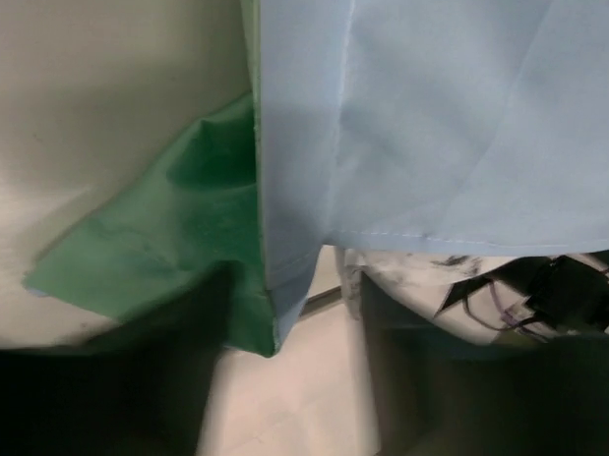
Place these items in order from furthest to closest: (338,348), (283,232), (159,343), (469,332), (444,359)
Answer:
(469,332), (338,348), (283,232), (159,343), (444,359)

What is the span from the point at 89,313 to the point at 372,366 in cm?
15.3

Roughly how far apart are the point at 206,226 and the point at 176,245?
0.016 metres

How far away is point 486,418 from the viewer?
0.134 ft

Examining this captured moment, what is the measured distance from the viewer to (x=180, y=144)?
167 mm

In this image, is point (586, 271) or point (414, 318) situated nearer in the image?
point (414, 318)

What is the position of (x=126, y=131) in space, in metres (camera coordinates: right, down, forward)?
(-0.070, -0.038, 0.153)

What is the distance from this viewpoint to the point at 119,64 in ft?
0.456

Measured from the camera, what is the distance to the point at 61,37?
125mm

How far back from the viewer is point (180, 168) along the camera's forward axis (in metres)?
0.168

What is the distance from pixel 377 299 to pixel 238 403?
255 millimetres

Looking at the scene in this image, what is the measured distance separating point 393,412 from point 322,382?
35.3 cm

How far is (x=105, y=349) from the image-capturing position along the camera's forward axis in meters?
0.065

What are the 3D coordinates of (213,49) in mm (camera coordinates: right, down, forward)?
(-37, -73, 158)

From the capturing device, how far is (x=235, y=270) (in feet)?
0.454

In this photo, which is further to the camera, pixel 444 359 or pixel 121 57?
pixel 121 57

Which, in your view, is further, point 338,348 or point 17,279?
point 338,348

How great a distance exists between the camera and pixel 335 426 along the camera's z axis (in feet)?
1.629

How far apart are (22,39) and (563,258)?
54.0 centimetres

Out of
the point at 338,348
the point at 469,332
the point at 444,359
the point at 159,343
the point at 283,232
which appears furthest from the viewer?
the point at 469,332

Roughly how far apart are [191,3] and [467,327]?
2.200 ft

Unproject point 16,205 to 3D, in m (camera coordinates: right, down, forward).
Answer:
(-0.106, -0.008, 0.142)

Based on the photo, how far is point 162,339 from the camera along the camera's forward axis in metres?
0.076
